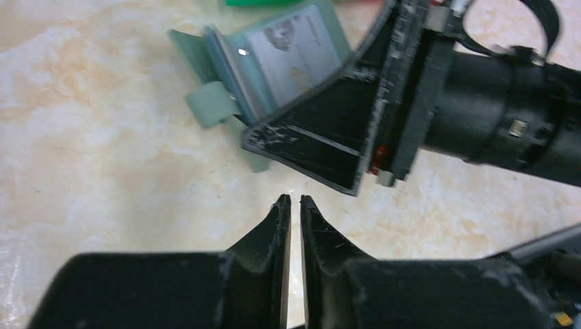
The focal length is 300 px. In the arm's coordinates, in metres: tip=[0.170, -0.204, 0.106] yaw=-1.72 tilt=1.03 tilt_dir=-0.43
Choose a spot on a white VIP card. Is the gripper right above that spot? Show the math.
White VIP card: pixel (291, 44)
Where the gripper would land: (246, 200)
Offset right in the picture ≈ 0.031 m
Offset up in the picture ≈ 0.128 m
Picture right, in the arm's axes = (cos(yaw), sin(yaw)) = (cos(-1.72), sin(-1.72)) = (-0.149, -0.989)
Picture up, in the arm's axes = (-sin(yaw), cos(yaw)) = (0.989, -0.149)
Move = offset right · picture right + offset up · picture up = 0.031 · (-0.149, -0.989) + 0.128 · (0.989, -0.149) = (0.122, -0.050) m
Goal = tip + move = (0.170, -0.204) + (0.122, -0.050) = (0.292, -0.254) m
Length of the move = √(0.122² + (-0.050)²) = 0.132 m
Lined up (within 0.02 m)? 0.132 ≥ 0.02, so no
